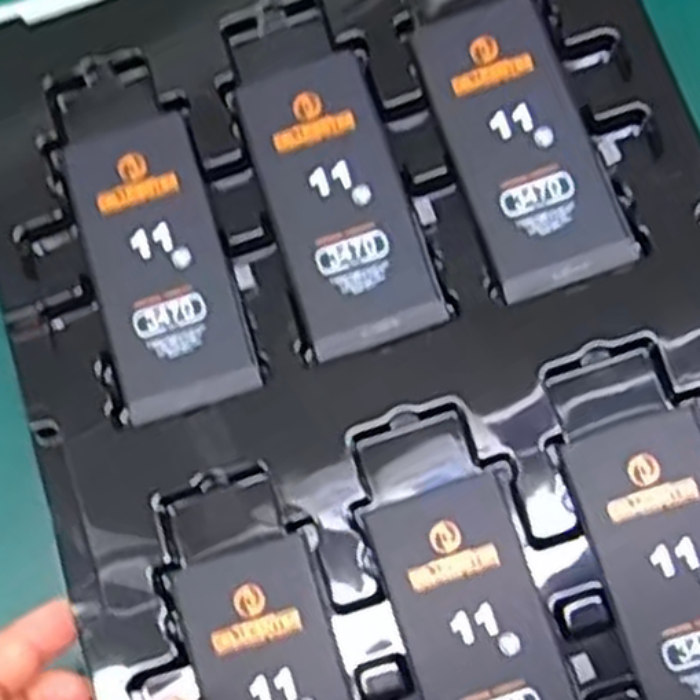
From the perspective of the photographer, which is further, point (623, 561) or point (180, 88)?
point (180, 88)

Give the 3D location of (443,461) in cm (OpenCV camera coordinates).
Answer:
(2.9, 3.4, 31.2)

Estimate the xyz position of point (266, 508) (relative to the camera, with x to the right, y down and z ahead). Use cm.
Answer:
(-2.6, 4.8, 31.5)

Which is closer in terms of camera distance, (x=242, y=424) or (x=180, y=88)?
(x=242, y=424)

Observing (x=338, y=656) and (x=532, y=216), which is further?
(x=532, y=216)

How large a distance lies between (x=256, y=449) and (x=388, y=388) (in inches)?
1.77

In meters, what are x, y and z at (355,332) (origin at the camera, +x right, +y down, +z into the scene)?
(0.002, -0.005, 0.327)

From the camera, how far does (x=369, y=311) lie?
329mm

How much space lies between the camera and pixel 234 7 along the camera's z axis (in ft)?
1.19

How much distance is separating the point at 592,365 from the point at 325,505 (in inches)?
3.64

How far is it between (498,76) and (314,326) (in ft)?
0.34

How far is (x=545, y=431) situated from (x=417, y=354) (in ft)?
0.15

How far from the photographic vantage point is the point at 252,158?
349mm

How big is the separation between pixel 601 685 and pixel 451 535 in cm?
6.1

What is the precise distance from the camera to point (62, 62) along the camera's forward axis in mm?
364

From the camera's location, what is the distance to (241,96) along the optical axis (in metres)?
0.36

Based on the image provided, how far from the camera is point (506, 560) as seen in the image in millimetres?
302

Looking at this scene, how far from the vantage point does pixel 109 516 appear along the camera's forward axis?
1.046 feet

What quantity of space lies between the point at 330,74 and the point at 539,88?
0.227 feet

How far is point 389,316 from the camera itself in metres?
0.33

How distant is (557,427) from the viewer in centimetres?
31.0
